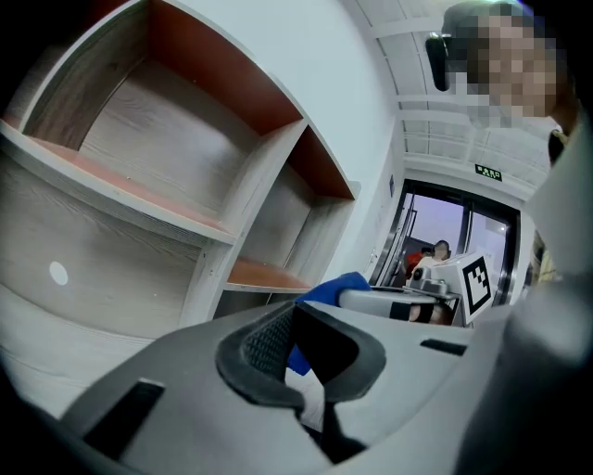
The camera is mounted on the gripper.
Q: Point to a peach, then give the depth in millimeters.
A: peach not found
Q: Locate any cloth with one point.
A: (329, 289)
